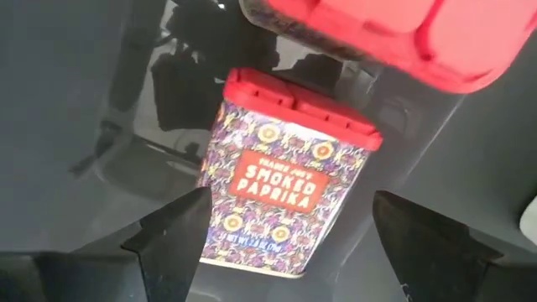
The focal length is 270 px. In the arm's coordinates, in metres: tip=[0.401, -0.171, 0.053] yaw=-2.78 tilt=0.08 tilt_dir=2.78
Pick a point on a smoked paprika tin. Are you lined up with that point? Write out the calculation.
Smoked paprika tin: pixel (294, 143)
Spot straight below the gripper: (296, 196)
Gap right in the picture: about -0.002 m
Gap up in the picture: about 0.023 m
Picture right, in the arm's axes = (cos(yaw), sin(yaw)) = (cos(-2.78), sin(-2.78)) = (-0.935, -0.354)
Picture up, in the arm's axes = (-sin(yaw), cos(yaw)) = (0.354, -0.935)
Move = gap right * picture right + gap up * picture up = -0.002 * (-0.935, -0.354) + 0.023 * (0.354, -0.935) = (0.010, -0.021) m
Target = tip + move = (0.401, -0.171) + (0.010, -0.021) = (0.411, -0.192) m
Length of the move = sqrt(0.010^2 + (-0.021)^2) = 0.023 m
Lined up (within 0.02 m)? 0.023 >= 0.02, so no
